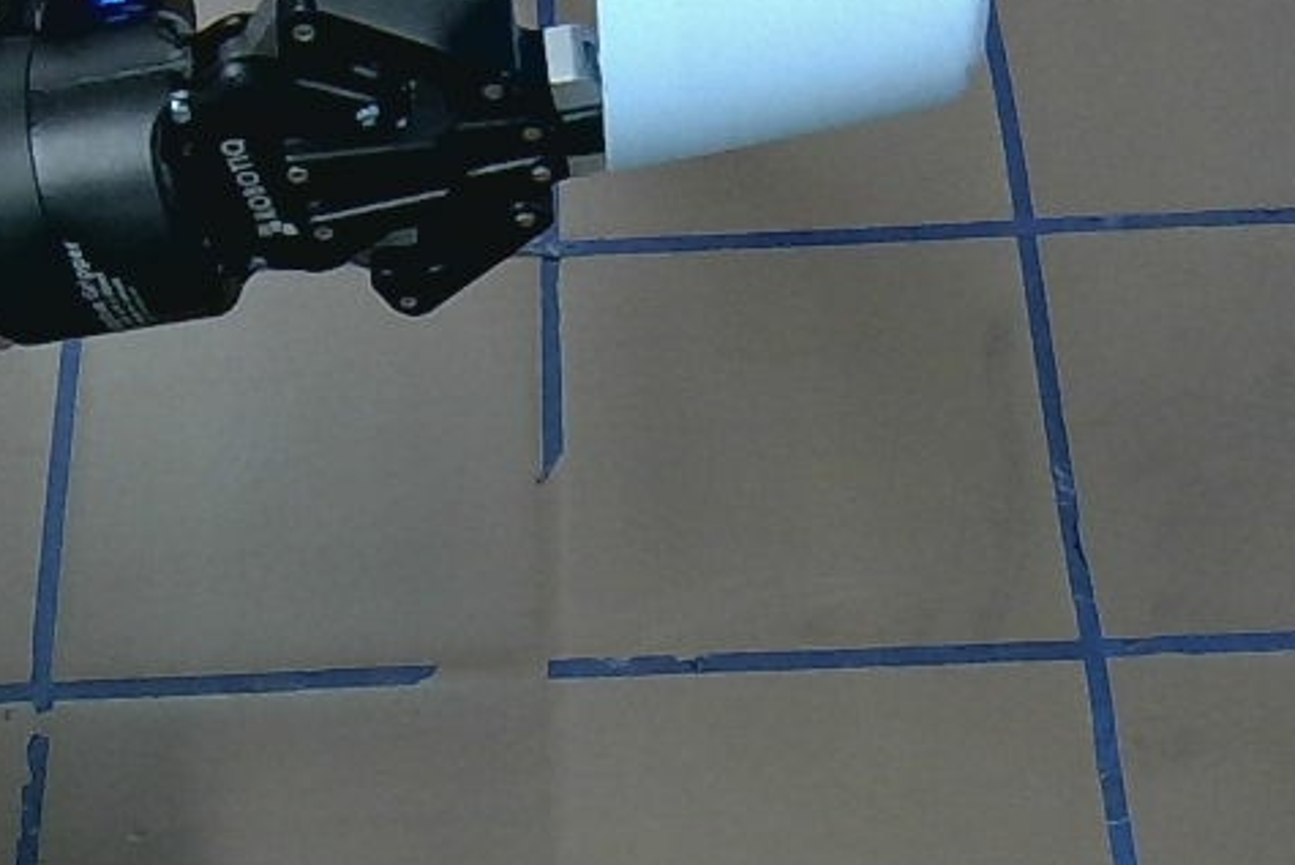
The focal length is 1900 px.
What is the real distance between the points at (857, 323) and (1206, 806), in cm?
29.3
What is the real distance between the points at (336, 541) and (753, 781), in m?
0.232
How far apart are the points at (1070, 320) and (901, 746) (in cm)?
24.8
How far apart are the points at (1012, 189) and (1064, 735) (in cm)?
30.7
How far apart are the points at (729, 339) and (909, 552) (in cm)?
14.5
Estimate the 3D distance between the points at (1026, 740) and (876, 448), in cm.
16.3
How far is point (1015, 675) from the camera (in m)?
0.868
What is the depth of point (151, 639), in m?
0.905
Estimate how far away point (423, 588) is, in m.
0.907
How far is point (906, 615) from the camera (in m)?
0.886
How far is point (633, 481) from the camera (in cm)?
92.0
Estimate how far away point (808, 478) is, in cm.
91.6
